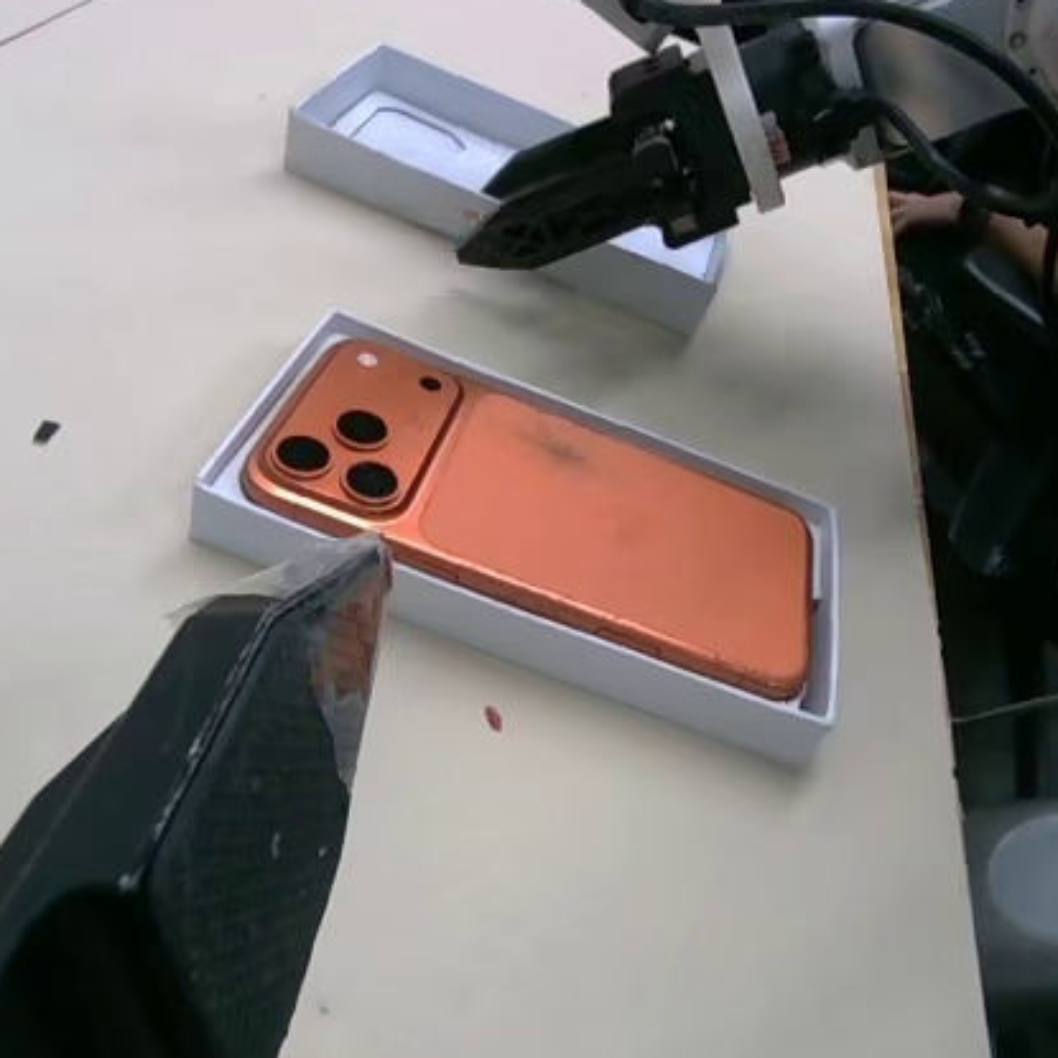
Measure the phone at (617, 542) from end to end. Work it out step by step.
Real size ≈ 15.4 cm
Edge pixels: (283, 410), (809, 618)
Size in the image = √((809 − 283)² + (618 − 410)²) = 566 px
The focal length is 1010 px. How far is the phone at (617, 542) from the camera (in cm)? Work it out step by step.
Depth = focal length × real size / size in the image = 1010 × 15.4 / 566 = 27.5 cm
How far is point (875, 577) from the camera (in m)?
0.319
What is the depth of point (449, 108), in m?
0.426
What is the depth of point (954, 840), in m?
0.258
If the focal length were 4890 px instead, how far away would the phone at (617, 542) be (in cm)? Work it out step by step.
Depth = focal length × real size / size in the image = 4890 × 15.4 / 566 = 133.0 cm
